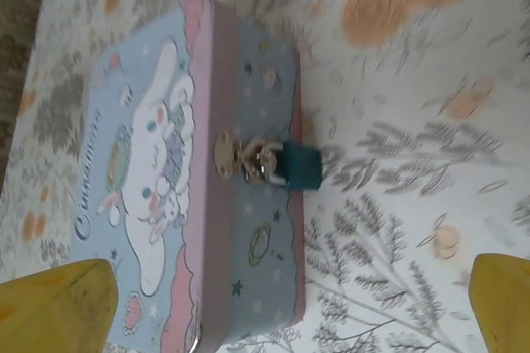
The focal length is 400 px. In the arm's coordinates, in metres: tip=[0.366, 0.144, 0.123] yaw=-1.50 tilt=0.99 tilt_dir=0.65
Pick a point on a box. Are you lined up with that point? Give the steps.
Box: pixel (201, 240)
Spot straight below the gripper: (449, 266)
Error right in the picture ≈ -0.075 m
Error up in the picture ≈ 0.012 m
Picture right, in the arm's axes = (cos(yaw), sin(yaw)) = (cos(-1.50), sin(-1.50)) = (0.071, -0.997)
Picture up, in the arm's axes = (-sin(yaw), cos(yaw)) = (0.997, 0.071)
Move = error right * picture right + error up * picture up = -0.075 * (0.071, -0.997) + 0.012 * (0.997, 0.071) = (0.007, 0.076) m
Target = tip + move = (0.366, 0.144) + (0.007, 0.076) = (0.373, 0.220) m
Length of the move = sqrt(0.007^2 + 0.076^2) = 0.076 m
Lined up (within 0.02 m)? 0.076 >= 0.02, so no
